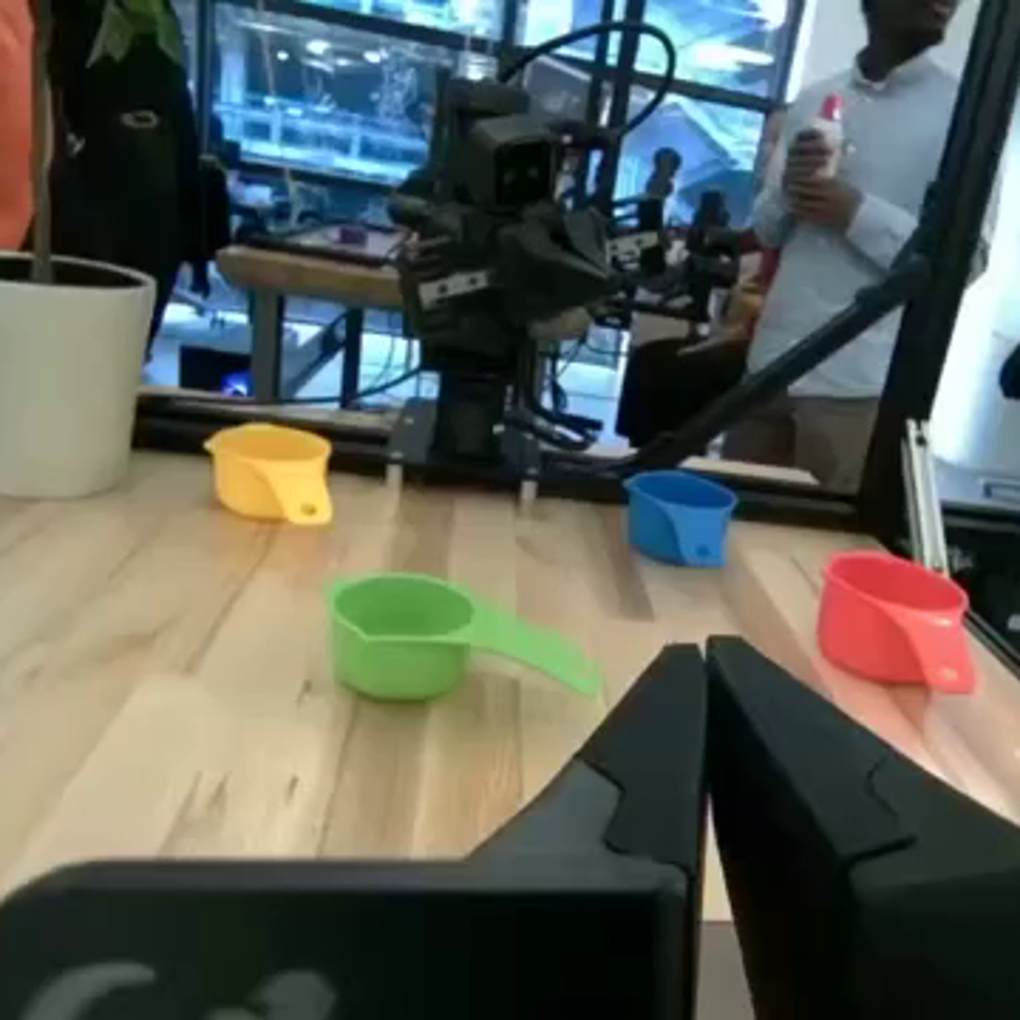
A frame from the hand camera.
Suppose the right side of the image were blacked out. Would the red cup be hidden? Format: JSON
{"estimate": "yes"}

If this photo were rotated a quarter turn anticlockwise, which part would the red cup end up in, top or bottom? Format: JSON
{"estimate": "top"}

